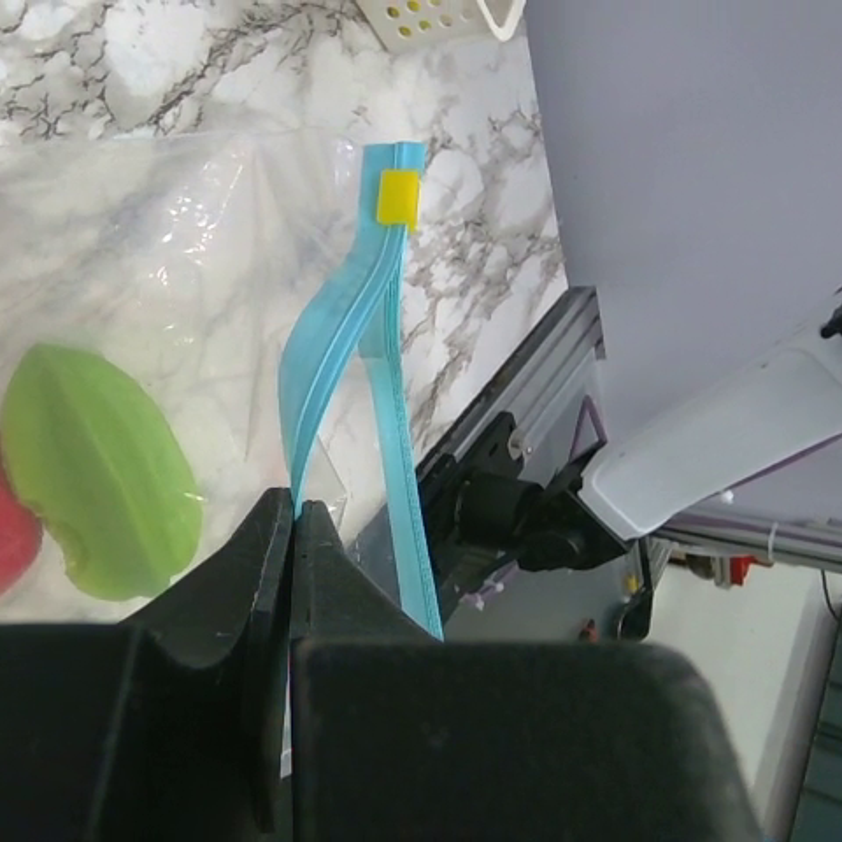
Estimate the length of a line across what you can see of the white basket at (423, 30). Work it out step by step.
Real span: about 9.1 cm
Opposite edges: (372, 26), (516, 26)
Span in pixels = 516 - 372 = 144 px
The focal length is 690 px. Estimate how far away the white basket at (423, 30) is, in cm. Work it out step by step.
Distance = focal length * real span / span in pixels = 690 * 9.1 / 144 = 43.6 cm
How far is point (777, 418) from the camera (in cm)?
37.0
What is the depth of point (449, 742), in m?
0.03
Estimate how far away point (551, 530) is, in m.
0.51
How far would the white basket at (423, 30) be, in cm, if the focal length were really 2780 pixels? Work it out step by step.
Distance = focal length * real span / span in pixels = 2780 * 9.1 / 144 = 175.7 cm
